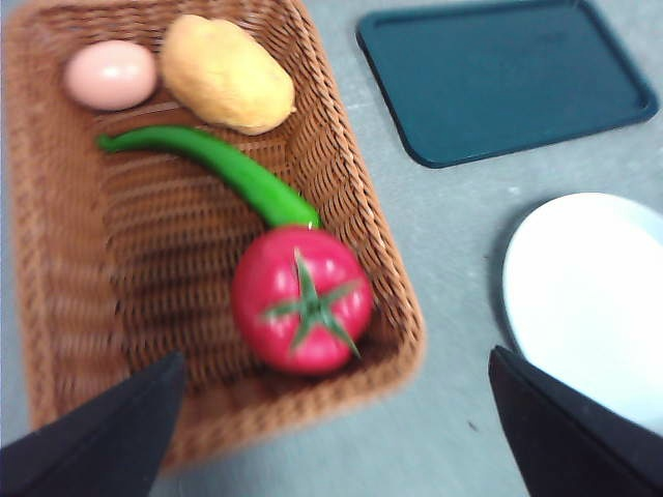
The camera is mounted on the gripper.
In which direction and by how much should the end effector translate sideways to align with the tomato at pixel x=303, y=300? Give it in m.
left 0.020 m
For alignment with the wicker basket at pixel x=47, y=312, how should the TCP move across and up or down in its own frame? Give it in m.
left 0.144 m; down 0.039 m
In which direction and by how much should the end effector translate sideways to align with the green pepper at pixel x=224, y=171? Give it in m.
left 0.076 m
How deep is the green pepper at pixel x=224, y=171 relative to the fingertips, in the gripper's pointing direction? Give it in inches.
7.9 in
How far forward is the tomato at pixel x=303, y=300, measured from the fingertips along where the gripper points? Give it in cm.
11.1 cm
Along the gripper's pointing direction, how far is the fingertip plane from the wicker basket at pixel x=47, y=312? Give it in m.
0.101 m
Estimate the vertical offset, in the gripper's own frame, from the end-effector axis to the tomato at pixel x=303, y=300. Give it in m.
down 0.038 m
